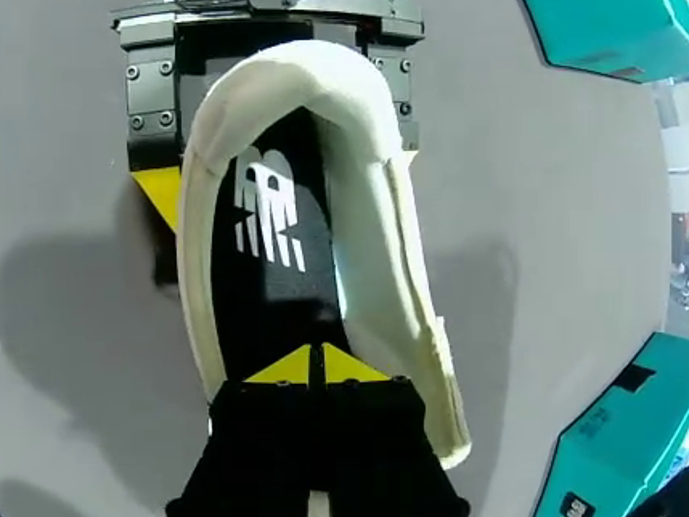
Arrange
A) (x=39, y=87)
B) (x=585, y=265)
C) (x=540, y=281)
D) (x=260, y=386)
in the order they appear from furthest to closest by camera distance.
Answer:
(x=585, y=265) → (x=540, y=281) → (x=39, y=87) → (x=260, y=386)

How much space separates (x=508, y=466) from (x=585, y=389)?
0.430 ft

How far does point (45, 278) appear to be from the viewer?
0.138m

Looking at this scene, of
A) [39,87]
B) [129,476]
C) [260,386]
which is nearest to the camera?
[260,386]

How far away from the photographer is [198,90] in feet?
0.503

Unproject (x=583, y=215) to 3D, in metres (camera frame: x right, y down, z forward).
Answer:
(0.229, -0.033, 0.264)

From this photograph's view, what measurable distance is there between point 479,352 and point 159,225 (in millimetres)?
230

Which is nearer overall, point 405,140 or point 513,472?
point 405,140

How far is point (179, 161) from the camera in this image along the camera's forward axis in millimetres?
114

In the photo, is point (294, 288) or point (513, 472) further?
point (513, 472)

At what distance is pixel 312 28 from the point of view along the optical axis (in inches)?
6.56

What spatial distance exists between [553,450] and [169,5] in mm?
515

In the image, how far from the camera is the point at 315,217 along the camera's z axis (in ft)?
0.472

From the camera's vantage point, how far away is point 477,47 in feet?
0.676

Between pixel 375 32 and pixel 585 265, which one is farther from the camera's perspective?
pixel 585 265

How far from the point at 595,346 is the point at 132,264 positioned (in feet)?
1.429

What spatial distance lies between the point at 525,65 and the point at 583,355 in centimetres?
29.8

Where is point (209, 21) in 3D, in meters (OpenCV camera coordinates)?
(-0.051, -0.091, 0.101)

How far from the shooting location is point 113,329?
0.512 feet

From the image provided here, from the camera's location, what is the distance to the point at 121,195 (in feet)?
0.489

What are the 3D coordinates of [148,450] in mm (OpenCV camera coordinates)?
(-122, 130, 169)

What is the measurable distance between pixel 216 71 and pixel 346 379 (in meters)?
0.164

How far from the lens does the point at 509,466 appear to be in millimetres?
282
